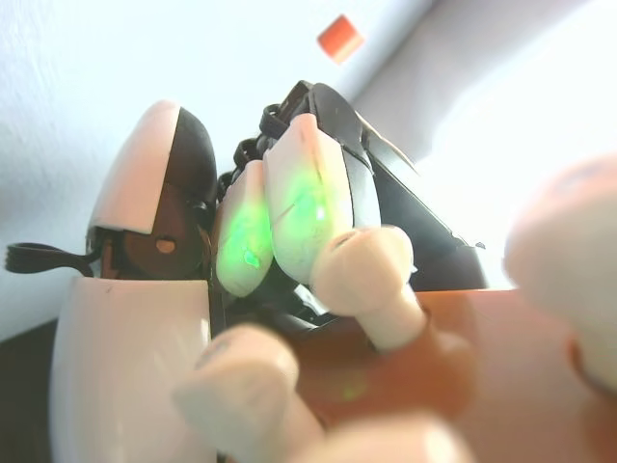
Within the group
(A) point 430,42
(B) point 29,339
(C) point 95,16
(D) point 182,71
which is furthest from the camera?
(B) point 29,339

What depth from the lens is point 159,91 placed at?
0.227 metres

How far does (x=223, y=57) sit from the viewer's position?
0.234 m

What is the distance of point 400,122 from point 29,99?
0.334 metres

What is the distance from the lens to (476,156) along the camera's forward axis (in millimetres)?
366

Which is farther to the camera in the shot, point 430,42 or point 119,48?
point 430,42

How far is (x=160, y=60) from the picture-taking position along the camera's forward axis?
0.669ft

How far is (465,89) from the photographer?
32.6 centimetres

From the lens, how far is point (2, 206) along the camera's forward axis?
23.3 cm

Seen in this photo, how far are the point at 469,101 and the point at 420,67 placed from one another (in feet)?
0.223

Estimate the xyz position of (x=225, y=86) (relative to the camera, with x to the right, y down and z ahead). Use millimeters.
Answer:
(-87, -132, 262)

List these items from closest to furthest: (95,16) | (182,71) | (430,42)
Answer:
(95,16)
(182,71)
(430,42)

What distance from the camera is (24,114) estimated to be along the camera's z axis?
18.0 centimetres

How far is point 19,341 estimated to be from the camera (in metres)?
0.496

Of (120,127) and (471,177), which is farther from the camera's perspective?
(471,177)

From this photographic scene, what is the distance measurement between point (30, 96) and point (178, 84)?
8.9 centimetres

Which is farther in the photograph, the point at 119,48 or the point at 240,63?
the point at 240,63

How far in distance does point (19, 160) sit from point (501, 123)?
417 millimetres

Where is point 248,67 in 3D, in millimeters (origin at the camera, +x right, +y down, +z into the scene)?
(-67, -146, 259)

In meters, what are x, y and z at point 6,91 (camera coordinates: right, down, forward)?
(-0.172, -0.082, 0.162)

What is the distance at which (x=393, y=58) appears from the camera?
0.369 metres

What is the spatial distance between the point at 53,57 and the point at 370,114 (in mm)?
320

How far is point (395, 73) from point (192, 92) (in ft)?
0.773
